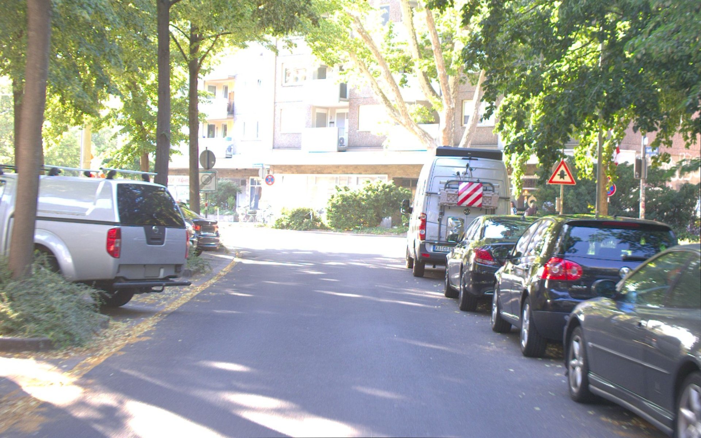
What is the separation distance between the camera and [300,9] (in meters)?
25.1

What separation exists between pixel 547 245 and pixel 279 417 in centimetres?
433

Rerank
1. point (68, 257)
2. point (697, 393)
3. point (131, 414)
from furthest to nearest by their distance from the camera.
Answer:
point (68, 257), point (131, 414), point (697, 393)

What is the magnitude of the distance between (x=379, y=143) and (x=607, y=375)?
61101 millimetres

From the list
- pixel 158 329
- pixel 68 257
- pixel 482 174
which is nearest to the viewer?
pixel 158 329

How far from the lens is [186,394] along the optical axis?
982cm

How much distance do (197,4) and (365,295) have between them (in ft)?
39.4

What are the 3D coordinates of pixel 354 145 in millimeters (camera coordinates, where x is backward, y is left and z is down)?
(-72997, -352, -4026)

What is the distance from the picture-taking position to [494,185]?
2572cm

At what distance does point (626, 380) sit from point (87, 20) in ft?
48.4

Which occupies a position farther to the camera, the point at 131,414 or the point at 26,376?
the point at 26,376

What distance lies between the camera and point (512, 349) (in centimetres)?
1337

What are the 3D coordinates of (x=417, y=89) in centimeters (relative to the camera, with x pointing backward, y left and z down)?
(-6657, -366, -662)

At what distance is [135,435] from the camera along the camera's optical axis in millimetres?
8044

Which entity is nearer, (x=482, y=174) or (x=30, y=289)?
(x=30, y=289)

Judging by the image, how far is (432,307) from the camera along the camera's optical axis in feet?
60.5

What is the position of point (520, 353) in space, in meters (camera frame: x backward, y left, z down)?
(-12.92, -1.78, 1.43)

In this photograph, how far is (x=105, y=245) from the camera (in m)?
15.8

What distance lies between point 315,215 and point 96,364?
1999 inches

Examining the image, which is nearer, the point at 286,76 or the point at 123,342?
the point at 123,342

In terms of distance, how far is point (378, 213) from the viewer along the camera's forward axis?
190 feet

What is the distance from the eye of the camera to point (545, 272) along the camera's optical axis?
12.2 m

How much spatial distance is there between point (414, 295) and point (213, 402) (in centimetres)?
1174
